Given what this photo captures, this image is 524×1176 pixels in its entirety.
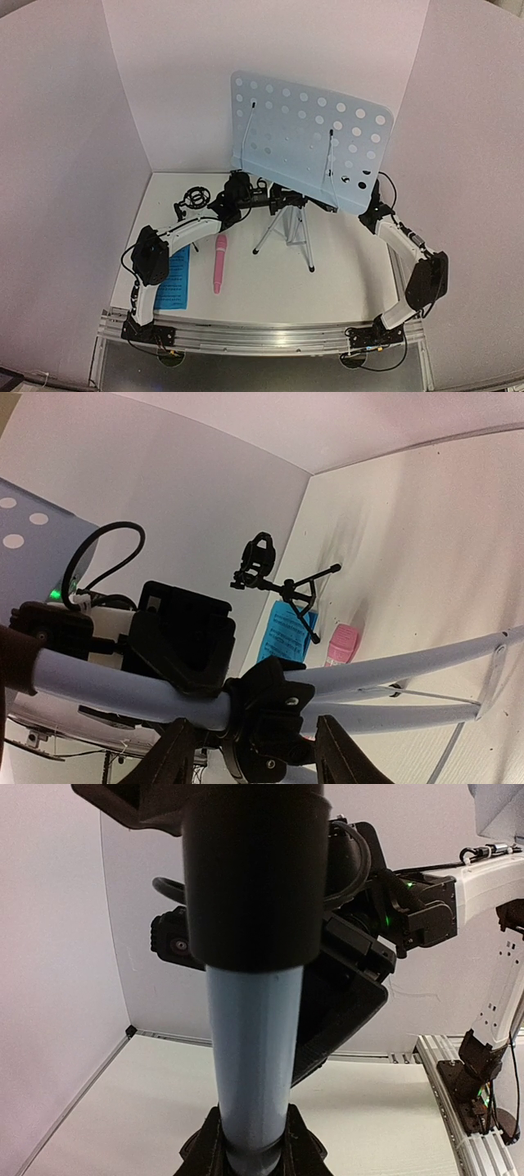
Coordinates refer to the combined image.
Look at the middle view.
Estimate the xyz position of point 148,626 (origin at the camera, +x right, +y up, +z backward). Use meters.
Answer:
(-0.058, -0.021, -0.144)

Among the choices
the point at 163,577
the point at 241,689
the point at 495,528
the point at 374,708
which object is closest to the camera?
the point at 241,689

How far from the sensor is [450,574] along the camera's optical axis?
0.33 meters

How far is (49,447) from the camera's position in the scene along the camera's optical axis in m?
0.57

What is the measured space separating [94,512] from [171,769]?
764 mm

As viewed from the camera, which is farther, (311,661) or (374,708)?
(311,661)

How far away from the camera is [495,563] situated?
267mm

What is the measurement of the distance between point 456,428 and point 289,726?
53.0 centimetres

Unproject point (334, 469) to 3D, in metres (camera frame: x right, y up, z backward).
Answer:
(0.220, 0.338, -0.726)

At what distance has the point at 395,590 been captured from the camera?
0.42 m

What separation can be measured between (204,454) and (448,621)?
713mm

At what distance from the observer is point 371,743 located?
0.36 metres

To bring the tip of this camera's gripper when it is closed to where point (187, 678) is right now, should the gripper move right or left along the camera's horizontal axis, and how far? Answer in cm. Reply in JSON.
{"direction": "left", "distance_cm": 2.7}

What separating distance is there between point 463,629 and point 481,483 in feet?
0.71

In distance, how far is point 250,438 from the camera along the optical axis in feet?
2.37

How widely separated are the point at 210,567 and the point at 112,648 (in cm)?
64.0

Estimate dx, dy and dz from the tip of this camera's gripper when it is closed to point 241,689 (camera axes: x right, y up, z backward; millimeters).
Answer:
(-6, 9, -22)

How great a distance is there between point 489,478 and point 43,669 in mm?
505

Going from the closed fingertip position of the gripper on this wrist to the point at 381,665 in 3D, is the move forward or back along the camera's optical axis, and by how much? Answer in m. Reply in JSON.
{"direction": "forward", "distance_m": 0.029}

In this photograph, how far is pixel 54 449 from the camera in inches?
22.70

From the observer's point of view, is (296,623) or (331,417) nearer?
(331,417)

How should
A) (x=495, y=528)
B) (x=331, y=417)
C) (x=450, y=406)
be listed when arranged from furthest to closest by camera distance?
(x=331, y=417), (x=450, y=406), (x=495, y=528)

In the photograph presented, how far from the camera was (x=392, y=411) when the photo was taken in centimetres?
39.6

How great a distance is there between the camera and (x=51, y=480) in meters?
0.59

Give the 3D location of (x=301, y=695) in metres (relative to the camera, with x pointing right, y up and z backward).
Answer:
(0.018, -0.044, -0.109)

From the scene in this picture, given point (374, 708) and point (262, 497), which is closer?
point (374, 708)

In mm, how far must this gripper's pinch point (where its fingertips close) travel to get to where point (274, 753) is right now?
18
